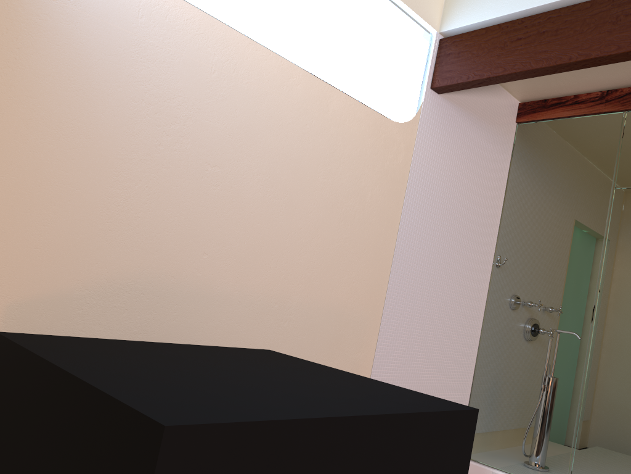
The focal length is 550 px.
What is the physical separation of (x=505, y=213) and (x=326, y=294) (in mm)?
1704

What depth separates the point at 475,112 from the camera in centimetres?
335

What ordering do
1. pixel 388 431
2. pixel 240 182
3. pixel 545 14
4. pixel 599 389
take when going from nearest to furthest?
pixel 388 431, pixel 240 182, pixel 545 14, pixel 599 389

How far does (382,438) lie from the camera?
1082mm

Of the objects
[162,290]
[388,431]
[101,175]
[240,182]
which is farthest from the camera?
[240,182]

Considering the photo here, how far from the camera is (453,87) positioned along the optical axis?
9.69 feet

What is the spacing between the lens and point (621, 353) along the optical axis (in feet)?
9.85

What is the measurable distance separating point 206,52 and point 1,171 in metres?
0.85

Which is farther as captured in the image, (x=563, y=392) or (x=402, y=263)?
(x=563, y=392)

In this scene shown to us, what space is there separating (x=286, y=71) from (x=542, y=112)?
82.3 inches

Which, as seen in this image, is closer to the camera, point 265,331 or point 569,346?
point 265,331

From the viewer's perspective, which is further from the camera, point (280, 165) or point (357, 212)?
point (357, 212)

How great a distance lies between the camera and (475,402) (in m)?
3.54

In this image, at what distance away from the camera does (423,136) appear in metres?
2.99

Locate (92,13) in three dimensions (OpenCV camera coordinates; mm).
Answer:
(-707, -776, 1732)

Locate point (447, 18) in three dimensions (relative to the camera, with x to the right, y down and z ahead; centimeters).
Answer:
(73, -133, 304)

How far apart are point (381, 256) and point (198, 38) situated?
137cm

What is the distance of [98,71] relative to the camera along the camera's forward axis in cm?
175

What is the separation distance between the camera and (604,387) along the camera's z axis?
3031 millimetres

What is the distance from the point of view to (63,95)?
1.68 m

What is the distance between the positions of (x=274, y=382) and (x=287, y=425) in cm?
34

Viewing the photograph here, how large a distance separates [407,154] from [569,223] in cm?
120

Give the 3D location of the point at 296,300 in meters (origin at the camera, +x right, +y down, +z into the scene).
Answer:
(-0.09, 0.19, 2.41)
